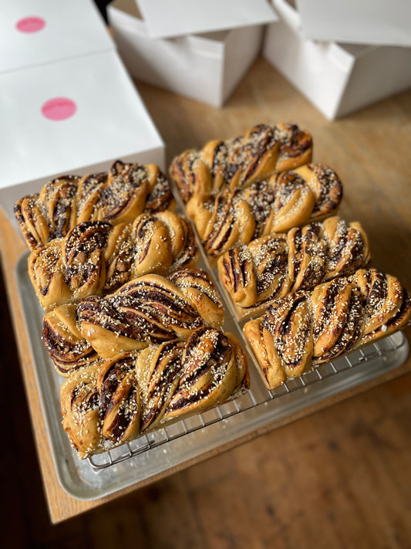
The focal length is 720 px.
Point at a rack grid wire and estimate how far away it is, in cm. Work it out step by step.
Position in the image: (240, 404)
Edges: (90, 465), (400, 344)
Span in the image = √((400 − 90)² + (465 − 344)²) = 333 px
Actual span ≈ 38.3 cm
Depth = focal length × actual span ÷ span in the image = 720 × 38.3 ÷ 333 = 82.8 cm
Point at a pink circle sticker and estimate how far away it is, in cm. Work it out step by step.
Position in the image: (58, 109)
Edges: (42, 110), (76, 106)
Span in the image = √((76 − 42)² + (110 − 106)²) = 34 px
Actual span ≈ 4.7 cm
Depth = focal length × actual span ÷ span in the image = 720 × 4.7 ÷ 34 = 99.5 cm
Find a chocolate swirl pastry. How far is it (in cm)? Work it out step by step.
Position in the image: (150, 389)
Edges: (64, 421), (244, 355)
Span in the image = √((244 − 64)² + (421 − 355)²) = 192 px
Actual span ≈ 19.7 cm
Depth = focal length × actual span ÷ span in the image = 720 × 19.7 ÷ 192 = 73.9 cm
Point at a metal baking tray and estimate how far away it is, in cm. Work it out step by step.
Position in the image: (194, 428)
Edges: (46, 428), (404, 360)
Span in the image = √((404 − 46)² + (428 − 360)²) = 364 px
Actual span ≈ 42.4 cm
Depth = focal length × actual span ÷ span in the image = 720 × 42.4 ÷ 364 = 83.9 cm
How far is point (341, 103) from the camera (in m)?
1.095
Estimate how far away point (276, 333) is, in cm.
76.5
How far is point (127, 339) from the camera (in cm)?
75.3
